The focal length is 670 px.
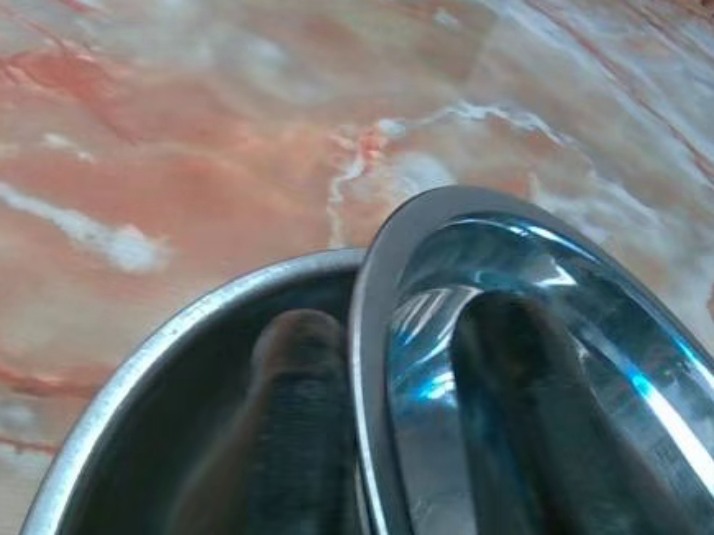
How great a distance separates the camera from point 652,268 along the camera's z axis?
0.947ft

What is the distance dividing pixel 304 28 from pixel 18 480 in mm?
247

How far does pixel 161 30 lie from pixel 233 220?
4.28 inches

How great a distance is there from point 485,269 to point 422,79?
0.642 feet

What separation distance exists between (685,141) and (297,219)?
30.0 cm

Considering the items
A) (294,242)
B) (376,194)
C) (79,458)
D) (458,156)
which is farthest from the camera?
(458,156)

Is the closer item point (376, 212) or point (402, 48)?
point (376, 212)

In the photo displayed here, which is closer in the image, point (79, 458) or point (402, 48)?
point (79, 458)

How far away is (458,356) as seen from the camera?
95mm

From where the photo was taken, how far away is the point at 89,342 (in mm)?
162

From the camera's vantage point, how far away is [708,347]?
0.868 ft

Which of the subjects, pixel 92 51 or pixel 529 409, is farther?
pixel 92 51

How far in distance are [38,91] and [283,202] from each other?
87 mm

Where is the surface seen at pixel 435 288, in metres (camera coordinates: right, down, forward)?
(0.017, 0.005, 0.142)

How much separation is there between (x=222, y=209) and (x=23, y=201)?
57mm

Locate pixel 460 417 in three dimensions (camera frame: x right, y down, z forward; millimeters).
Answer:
(14, 20, 88)

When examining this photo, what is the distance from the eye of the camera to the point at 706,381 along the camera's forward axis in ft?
0.595

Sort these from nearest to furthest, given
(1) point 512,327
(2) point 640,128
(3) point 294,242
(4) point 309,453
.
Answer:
1. (4) point 309,453
2. (1) point 512,327
3. (3) point 294,242
4. (2) point 640,128

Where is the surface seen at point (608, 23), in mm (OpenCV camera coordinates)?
(195, -189, 527)

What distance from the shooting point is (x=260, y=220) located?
216mm

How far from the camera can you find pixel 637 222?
0.314 m

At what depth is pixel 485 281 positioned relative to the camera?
160mm

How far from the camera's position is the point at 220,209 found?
212 mm
